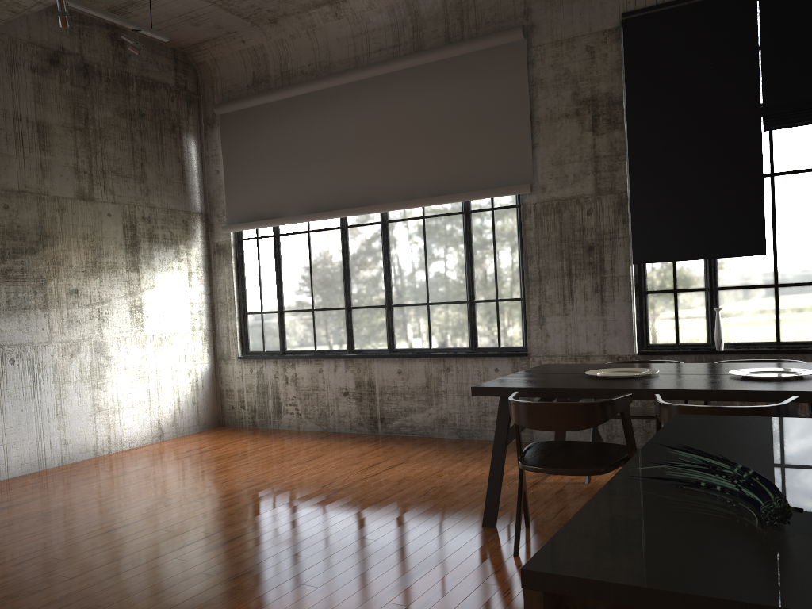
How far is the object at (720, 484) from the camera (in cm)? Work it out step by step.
Endpoints: (650, 465), (789, 522)
Real size ~ 25.5 cm
Size in pixels = sqrt((789 - 650)**2 + (522 - 465)**2) = 150 px
Focal length ~ 700 px
Depth = focal length * real size / size in pixels = 700 * 25.5 / 150 = 119.0 cm
